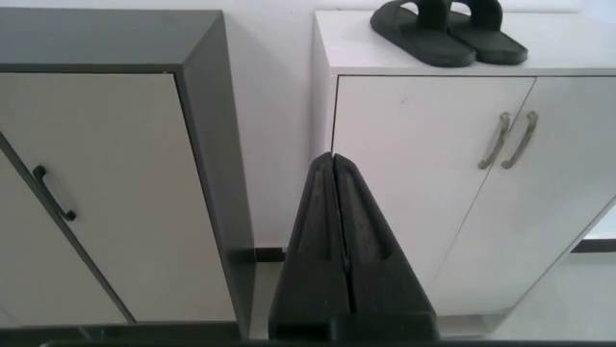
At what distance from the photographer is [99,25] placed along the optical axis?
1.236 ft

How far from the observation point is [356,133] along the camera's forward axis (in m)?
0.364

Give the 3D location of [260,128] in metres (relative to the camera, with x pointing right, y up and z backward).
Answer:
(-0.094, 0.097, -0.626)

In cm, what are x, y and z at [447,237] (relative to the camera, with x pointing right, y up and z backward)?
(23.7, -10.2, -53.5)

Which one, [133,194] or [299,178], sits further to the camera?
[299,178]

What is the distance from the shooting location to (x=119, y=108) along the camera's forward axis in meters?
0.319

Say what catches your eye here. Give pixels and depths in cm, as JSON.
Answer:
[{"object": "handle", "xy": [499, 141], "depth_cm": 37.7}, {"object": "cabinet doors", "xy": [423, 165], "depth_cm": 40.6}]

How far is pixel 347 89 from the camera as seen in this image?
327 millimetres

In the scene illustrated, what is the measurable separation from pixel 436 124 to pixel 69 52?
1.310ft

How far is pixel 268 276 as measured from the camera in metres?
0.878

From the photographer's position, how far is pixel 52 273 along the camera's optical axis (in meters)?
0.523

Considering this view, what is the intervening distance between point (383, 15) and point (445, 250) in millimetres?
408

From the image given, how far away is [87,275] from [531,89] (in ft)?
2.318

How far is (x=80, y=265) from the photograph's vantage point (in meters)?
0.512

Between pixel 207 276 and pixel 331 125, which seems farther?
pixel 207 276

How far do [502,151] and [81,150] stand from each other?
50.8 centimetres

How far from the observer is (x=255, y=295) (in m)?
0.844

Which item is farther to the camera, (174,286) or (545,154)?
(174,286)
